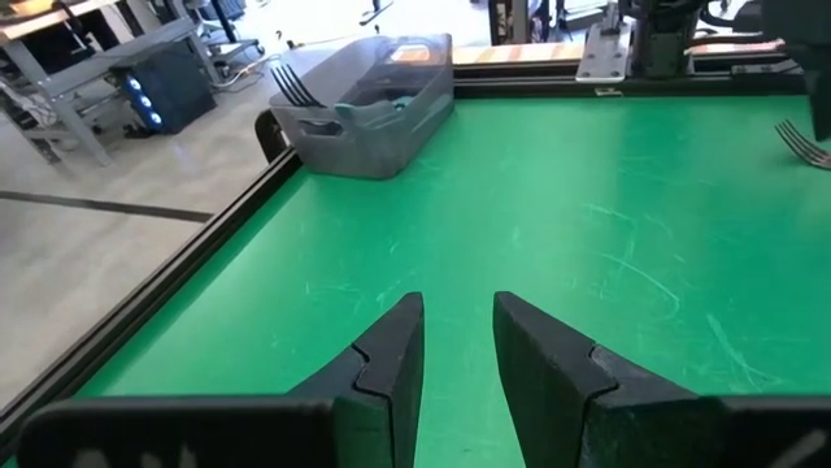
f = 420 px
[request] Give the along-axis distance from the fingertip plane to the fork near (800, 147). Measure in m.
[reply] The fork near (800, 147): 0.249 m.
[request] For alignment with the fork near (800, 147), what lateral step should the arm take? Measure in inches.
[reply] Approximately 11.8 in to the right.
